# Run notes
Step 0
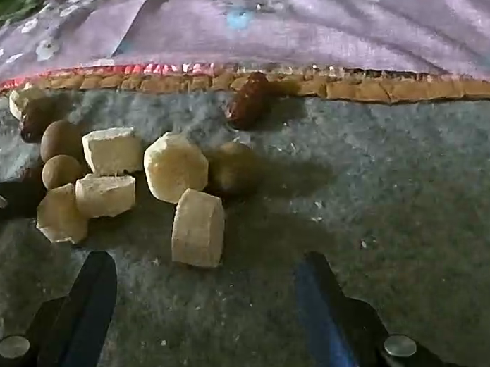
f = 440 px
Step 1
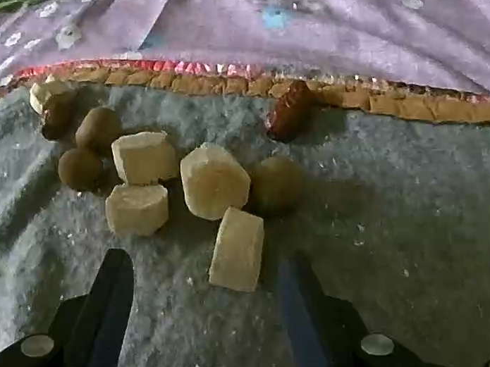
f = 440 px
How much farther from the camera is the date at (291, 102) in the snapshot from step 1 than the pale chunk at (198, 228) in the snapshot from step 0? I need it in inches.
2 inches
